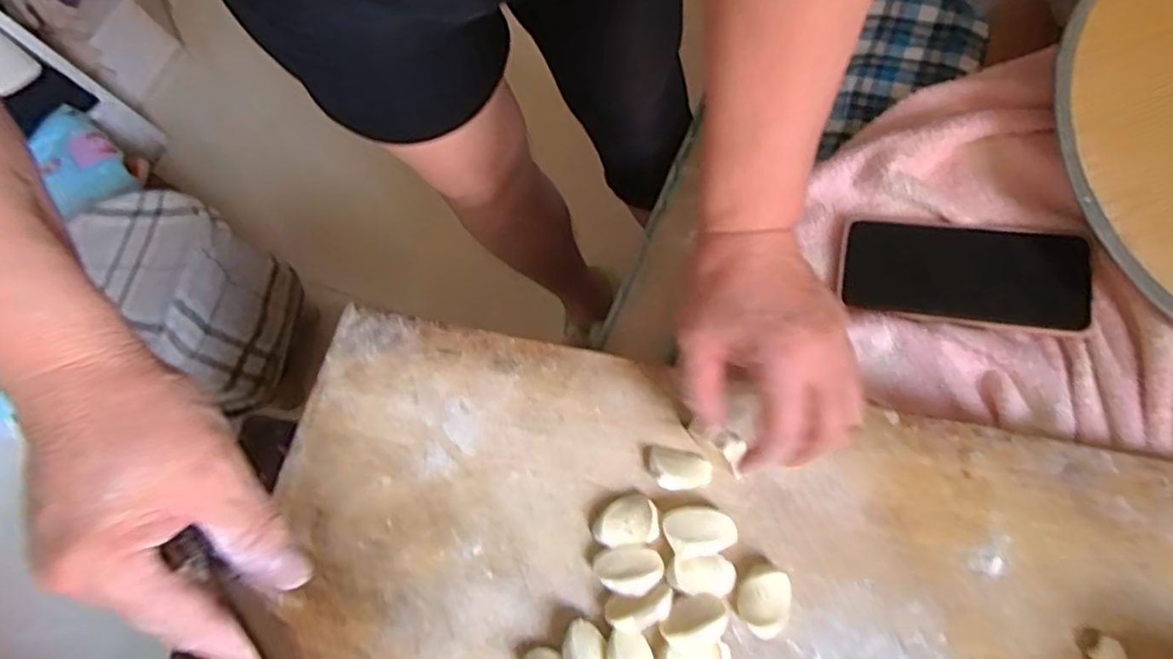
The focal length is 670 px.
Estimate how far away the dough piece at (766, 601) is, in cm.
36.0
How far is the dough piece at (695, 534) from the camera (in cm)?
37.3
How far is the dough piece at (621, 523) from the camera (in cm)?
37.8
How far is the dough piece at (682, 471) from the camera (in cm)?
38.6
